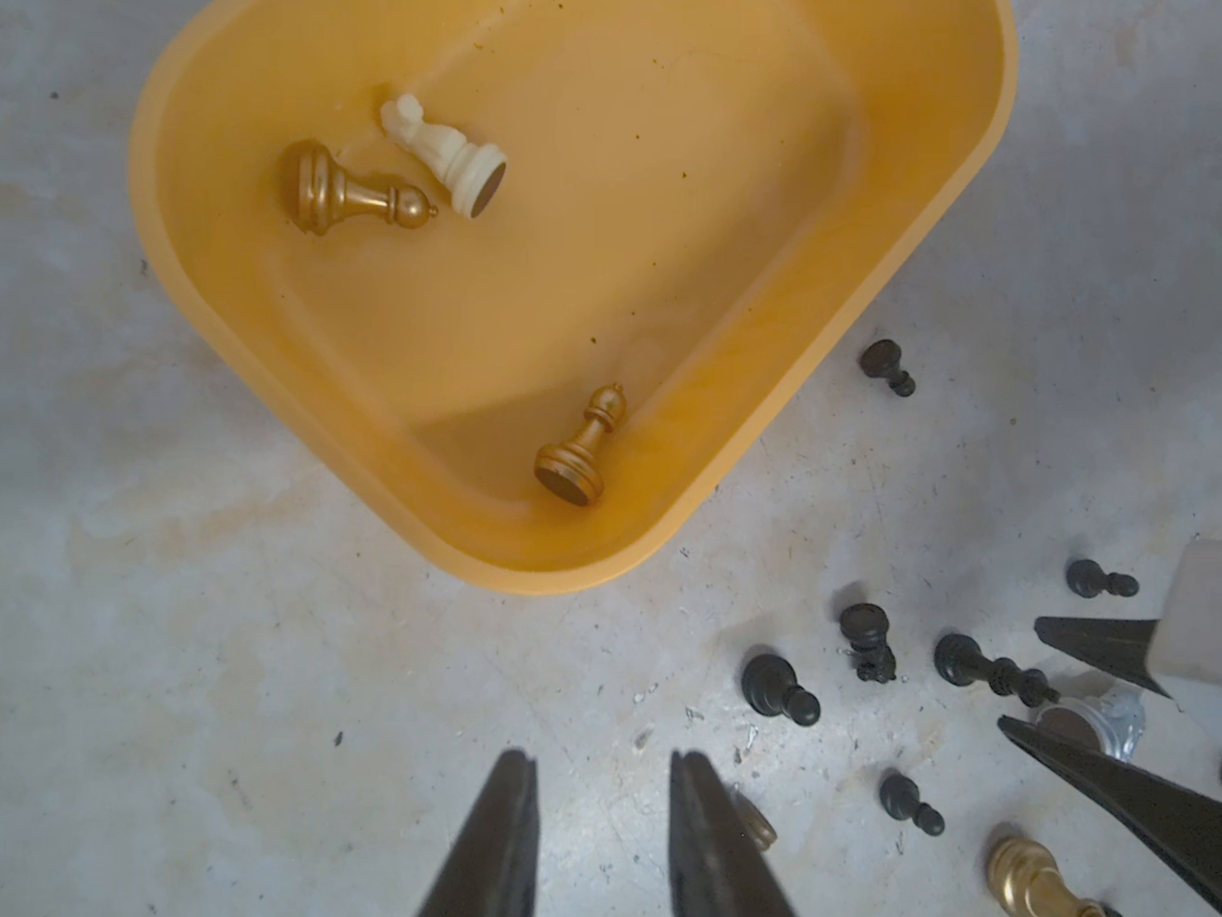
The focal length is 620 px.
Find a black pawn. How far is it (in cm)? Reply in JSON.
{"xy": [777, 695], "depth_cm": 22.3}
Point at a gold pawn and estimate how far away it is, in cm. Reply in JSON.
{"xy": [1030, 887], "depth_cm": 24.0}
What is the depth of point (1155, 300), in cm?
28.9
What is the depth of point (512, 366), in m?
0.22
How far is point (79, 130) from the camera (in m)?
0.20
